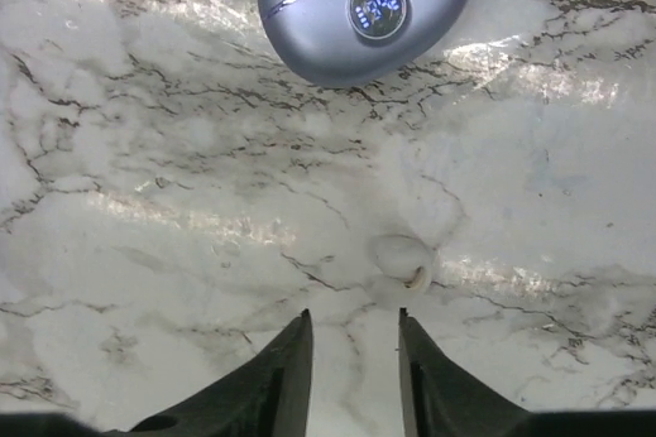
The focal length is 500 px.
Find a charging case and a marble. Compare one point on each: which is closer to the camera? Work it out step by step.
Charging case: pixel (344, 19), depth ≈ 13.7 cm
Marble: pixel (173, 196), depth ≈ 18.2 cm
Comparison: 13.7 < 18.2
Answer: charging case
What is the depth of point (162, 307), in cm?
19.7
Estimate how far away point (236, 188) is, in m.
0.181
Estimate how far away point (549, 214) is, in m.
0.182
